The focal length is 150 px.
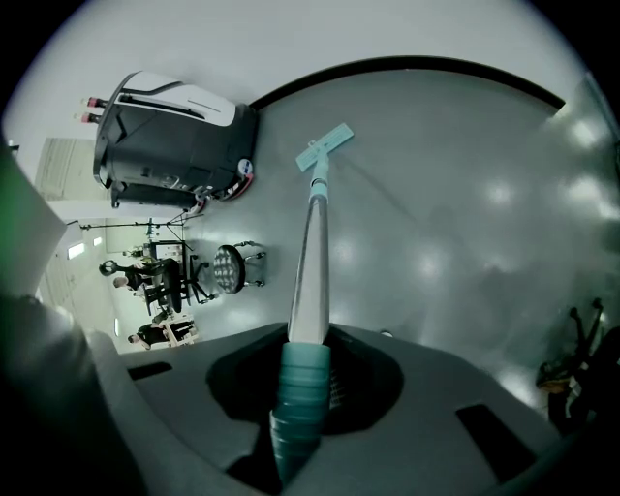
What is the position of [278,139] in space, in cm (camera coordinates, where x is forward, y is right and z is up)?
(86.1, -21.2, 76.9)

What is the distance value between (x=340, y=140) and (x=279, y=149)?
1.419 feet

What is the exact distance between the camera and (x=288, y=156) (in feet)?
2.736

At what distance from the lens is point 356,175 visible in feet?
2.142

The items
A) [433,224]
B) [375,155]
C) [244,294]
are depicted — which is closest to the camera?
[433,224]

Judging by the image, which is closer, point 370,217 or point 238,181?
point 370,217

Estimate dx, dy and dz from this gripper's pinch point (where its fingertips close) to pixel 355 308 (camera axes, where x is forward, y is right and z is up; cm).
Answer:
(60.4, 24.5, -25.3)

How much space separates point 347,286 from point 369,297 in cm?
12.5

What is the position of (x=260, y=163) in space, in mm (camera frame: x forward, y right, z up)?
(956, -361, 638)

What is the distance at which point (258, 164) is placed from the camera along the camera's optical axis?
0.967 m

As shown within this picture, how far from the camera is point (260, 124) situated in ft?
3.093

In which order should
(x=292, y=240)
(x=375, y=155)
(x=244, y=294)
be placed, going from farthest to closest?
(x=244, y=294) → (x=292, y=240) → (x=375, y=155)

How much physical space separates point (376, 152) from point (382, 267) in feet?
1.815

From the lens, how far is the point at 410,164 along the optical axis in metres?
0.524

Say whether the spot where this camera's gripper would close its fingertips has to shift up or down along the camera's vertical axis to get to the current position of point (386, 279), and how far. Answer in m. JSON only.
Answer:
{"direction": "down", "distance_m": 0.086}

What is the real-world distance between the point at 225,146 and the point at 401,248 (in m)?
1.195

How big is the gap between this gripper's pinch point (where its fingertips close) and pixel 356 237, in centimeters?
63.2

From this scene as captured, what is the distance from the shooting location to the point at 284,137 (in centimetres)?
83.6

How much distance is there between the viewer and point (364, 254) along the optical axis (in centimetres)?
66.9

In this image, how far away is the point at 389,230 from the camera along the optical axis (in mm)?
605

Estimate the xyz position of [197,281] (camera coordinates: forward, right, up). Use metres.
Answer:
(1.525, -1.380, -0.391)

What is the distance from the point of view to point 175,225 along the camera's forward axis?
1.495 meters

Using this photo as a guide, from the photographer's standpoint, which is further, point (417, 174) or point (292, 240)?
point (292, 240)

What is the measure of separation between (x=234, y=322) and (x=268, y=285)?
746mm

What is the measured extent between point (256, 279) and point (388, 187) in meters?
1.033

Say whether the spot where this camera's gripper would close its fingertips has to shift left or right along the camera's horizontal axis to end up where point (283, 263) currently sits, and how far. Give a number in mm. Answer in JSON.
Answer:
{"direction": "left", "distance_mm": 156}

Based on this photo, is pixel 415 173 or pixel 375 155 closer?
pixel 415 173
